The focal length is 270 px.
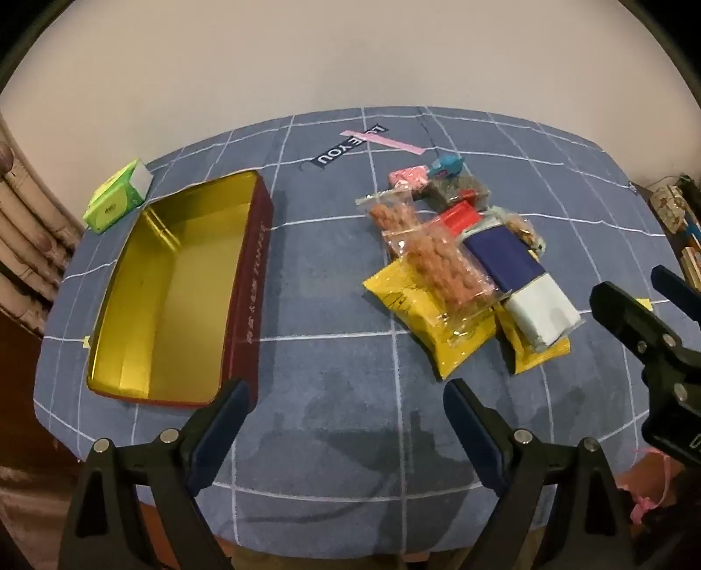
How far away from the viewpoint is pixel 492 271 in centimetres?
18.3

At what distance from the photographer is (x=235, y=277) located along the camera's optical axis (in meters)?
0.18

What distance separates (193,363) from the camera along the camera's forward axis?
0.21 metres

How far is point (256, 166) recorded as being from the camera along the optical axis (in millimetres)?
347

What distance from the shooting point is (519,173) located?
0.30 meters

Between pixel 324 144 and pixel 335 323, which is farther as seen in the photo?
pixel 324 144

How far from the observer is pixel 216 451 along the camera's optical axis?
0.07 meters

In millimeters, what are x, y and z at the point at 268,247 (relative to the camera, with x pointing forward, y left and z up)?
(261, 82, 38)

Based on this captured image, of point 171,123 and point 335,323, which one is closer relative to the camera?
point 335,323

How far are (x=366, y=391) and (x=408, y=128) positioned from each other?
0.38 m

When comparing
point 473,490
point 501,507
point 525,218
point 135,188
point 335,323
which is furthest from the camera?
point 135,188

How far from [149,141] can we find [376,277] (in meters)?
0.61

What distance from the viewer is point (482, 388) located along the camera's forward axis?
0.17 metres

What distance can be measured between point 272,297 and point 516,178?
33.7 cm

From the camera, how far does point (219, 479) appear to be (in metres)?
0.15

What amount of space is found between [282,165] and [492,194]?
276mm

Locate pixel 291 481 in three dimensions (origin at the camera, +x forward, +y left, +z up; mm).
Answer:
(152, 42, -139)

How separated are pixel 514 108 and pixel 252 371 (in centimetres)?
62.5

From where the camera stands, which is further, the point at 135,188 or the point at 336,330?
the point at 135,188

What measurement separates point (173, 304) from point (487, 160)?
43.2 cm

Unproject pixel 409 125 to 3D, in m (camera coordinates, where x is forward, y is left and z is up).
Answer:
(0.373, -0.095, 0.258)

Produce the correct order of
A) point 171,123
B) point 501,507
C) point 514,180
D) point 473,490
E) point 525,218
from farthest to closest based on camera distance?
point 171,123 > point 514,180 > point 525,218 > point 473,490 > point 501,507

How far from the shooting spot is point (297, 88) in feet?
1.27
